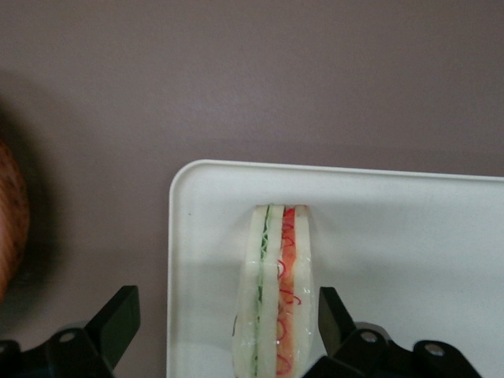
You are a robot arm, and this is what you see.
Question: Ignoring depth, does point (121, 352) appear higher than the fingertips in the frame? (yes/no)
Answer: No.

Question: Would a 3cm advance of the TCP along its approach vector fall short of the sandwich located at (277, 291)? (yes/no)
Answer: yes

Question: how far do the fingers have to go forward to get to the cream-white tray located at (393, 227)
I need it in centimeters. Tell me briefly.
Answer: 11.1cm from the fingertips.

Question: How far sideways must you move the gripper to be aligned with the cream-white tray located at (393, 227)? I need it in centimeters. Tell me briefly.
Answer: Roughly 13.8cm right for the cream-white tray located at (393, 227).

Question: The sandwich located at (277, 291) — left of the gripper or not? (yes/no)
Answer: no

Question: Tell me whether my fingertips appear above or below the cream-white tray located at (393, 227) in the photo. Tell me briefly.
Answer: The fingertips appear below the cream-white tray located at (393, 227) in the photo.

